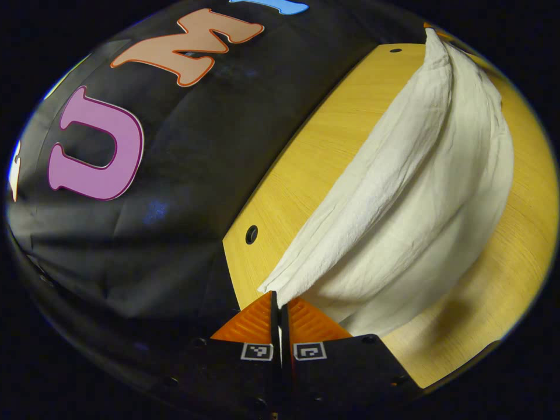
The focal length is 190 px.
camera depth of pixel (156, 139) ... 315 mm
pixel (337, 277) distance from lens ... 123 mm
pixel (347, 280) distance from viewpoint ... 120 mm
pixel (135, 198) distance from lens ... 361 mm
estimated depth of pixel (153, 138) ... 311 mm
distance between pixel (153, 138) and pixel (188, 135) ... 83 mm
